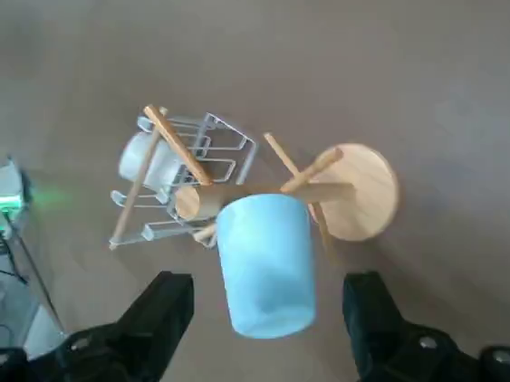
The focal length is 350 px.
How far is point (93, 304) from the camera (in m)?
0.871
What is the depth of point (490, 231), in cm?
45.3
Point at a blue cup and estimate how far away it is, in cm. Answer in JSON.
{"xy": [264, 242], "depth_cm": 25.6}
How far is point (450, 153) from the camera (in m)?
0.478
